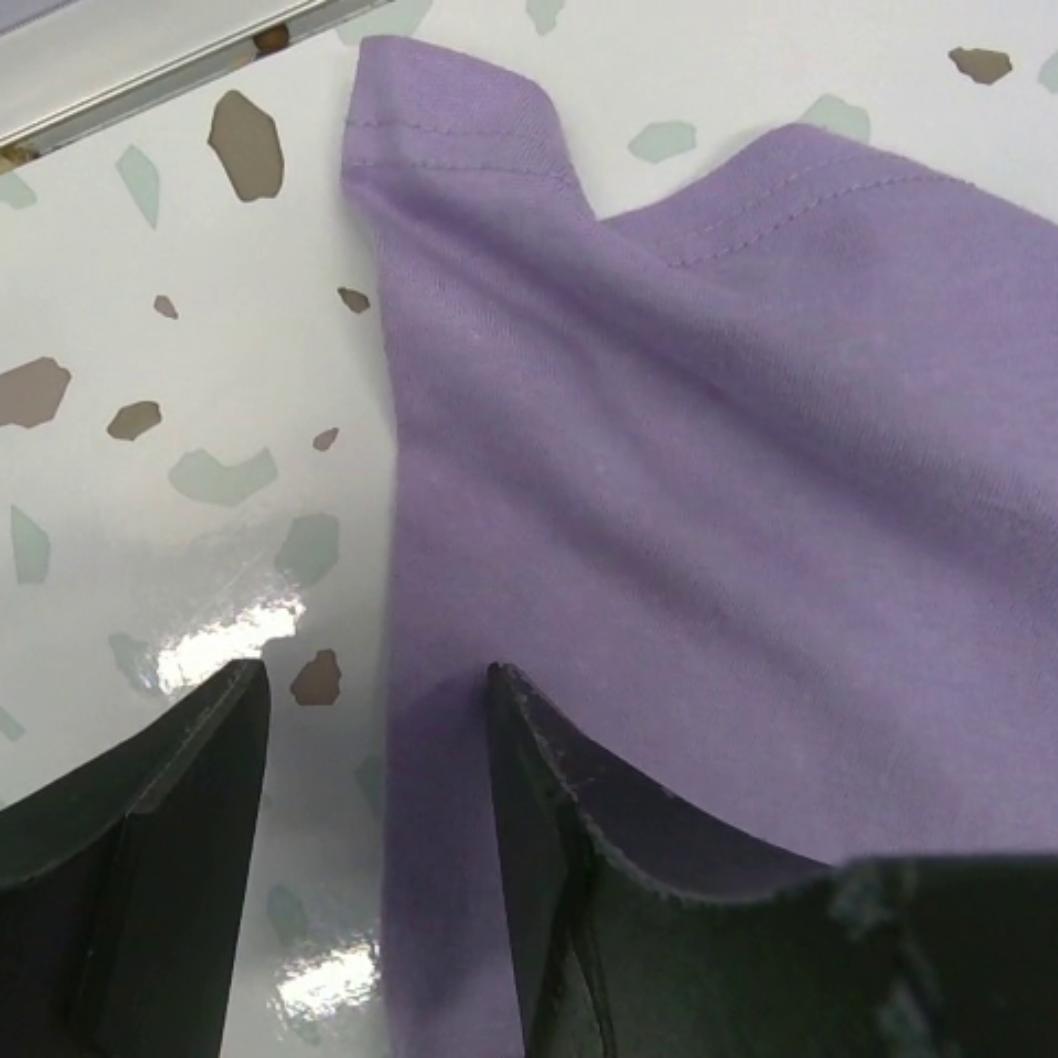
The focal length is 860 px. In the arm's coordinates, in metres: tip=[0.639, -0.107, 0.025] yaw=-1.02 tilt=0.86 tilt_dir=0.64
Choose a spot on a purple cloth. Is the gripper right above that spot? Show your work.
Purple cloth: at (757, 441)
Going straight down, the gripper lands at: (379, 672)
Error right in the picture ≈ 0.066 m
Error up in the picture ≈ 0.041 m
Picture right, in the arm's axes = (cos(yaw), sin(yaw)) = (cos(-1.02), sin(-1.02)) = (0.523, -0.852)
Picture up, in the arm's axes = (-sin(yaw), cos(yaw)) = (0.852, 0.523)
Move = error right * picture right + error up * picture up = 0.066 * (0.523, -0.852) + 0.041 * (0.852, 0.523) = (0.069, -0.035) m
Target = tip + move = (0.639, -0.107) + (0.069, -0.035) = (0.708, -0.142) m
Length of the move = sqrt(0.069^2 + (-0.035)^2) = 0.077 m
Lined up (within 0.02 m)? 0.077 >= 0.02, so no
